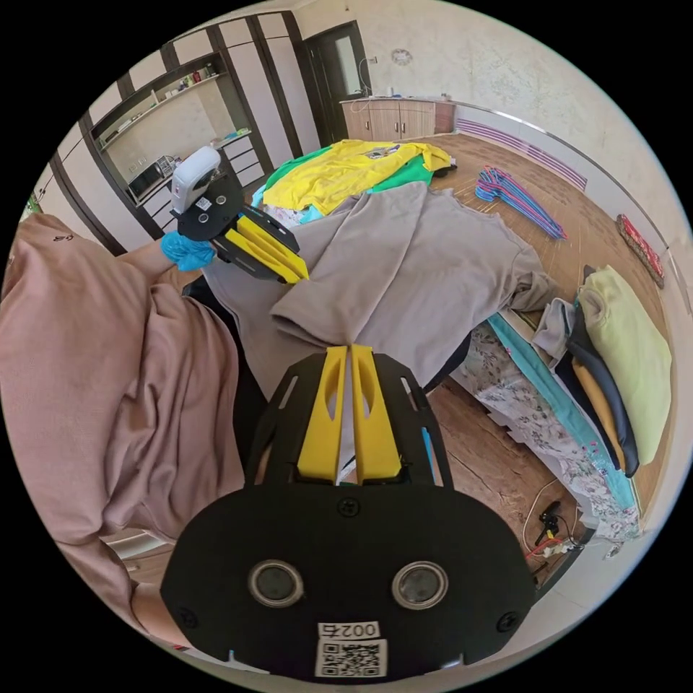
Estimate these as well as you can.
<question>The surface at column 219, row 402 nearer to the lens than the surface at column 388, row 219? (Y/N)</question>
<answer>Y</answer>
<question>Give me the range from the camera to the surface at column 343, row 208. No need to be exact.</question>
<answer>494mm</answer>
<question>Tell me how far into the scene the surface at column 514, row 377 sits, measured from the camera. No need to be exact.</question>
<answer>395mm</answer>
